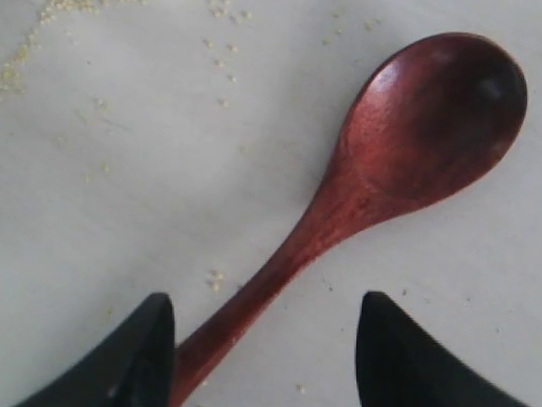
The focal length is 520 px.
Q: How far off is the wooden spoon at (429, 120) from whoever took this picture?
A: 15.2 cm.
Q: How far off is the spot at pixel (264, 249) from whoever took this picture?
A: 15.5 cm.
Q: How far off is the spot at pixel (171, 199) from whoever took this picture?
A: 15.5 cm.
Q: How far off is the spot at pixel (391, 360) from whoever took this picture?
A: 9.7 cm.
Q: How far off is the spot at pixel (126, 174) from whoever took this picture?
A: 15.5 cm.
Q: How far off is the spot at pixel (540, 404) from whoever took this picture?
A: 15.2 cm.
